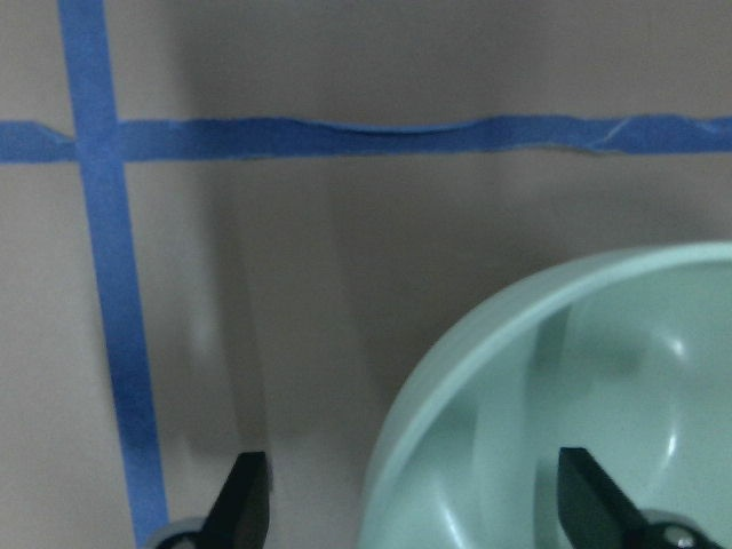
The end effector reaches the green bowl seen at (601, 353) with its fingertips after moving 5.3 centimeters to the right, 3.6 centimeters up and 0.6 centimeters back.
